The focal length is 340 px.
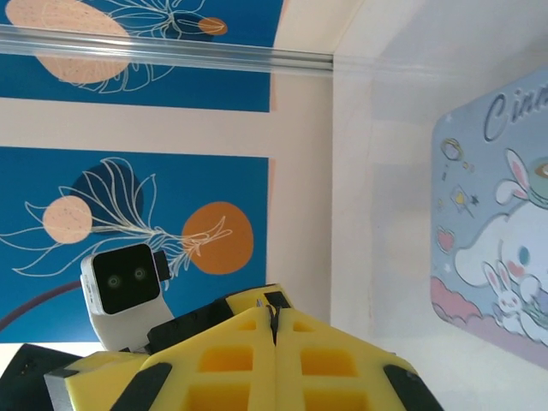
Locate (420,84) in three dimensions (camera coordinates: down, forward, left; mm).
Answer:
(-136, 378, -170)

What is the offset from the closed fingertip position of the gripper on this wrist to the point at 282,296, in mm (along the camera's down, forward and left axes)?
(23, 114, -5)

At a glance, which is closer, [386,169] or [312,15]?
[386,169]

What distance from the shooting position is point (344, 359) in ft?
0.227

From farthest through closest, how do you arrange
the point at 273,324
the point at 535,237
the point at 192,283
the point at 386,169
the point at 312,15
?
the point at 192,283, the point at 312,15, the point at 386,169, the point at 535,237, the point at 273,324

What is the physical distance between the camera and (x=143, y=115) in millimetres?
762

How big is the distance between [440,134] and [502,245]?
0.272ft

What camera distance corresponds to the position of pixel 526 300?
0.485 feet

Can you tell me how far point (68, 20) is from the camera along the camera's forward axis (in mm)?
682

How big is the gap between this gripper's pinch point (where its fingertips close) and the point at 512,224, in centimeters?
13.0

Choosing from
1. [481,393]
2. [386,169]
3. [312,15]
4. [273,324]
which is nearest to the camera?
[273,324]

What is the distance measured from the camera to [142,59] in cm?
76.6

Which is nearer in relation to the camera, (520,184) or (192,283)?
(520,184)

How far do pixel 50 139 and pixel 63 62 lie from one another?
17.8 centimetres

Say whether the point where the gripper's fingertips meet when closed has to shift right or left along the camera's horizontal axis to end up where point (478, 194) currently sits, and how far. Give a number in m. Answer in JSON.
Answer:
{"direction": "right", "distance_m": 0.109}

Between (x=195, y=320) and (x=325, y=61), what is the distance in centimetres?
72.0

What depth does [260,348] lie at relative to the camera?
0.227 feet

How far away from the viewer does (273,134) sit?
31.07 inches

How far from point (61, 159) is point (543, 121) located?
83.3 cm

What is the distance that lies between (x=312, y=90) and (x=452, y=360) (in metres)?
0.654

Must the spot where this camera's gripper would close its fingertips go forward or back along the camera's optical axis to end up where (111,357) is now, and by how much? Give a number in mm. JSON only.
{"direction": "forward", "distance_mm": 62}

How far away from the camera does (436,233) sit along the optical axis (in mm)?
215

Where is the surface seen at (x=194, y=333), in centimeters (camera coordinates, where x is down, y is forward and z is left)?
(9.0, 23.3, 5.3)

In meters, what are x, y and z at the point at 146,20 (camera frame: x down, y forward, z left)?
(-0.375, 0.680, 0.254)

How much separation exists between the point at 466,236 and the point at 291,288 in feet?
2.000

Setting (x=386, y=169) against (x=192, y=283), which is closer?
(x=386, y=169)

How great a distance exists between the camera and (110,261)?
0.220m
